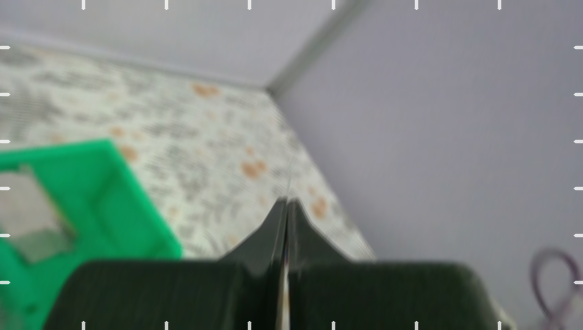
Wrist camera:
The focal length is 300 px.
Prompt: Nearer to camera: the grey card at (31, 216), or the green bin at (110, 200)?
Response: the grey card

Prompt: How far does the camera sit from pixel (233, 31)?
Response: 59.9 centimetres

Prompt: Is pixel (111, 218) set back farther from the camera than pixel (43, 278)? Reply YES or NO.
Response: YES

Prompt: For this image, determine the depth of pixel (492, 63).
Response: 59.5 centimetres

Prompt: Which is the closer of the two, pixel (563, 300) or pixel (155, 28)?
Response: pixel (155, 28)

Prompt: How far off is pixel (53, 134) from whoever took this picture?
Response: 34.7 centimetres

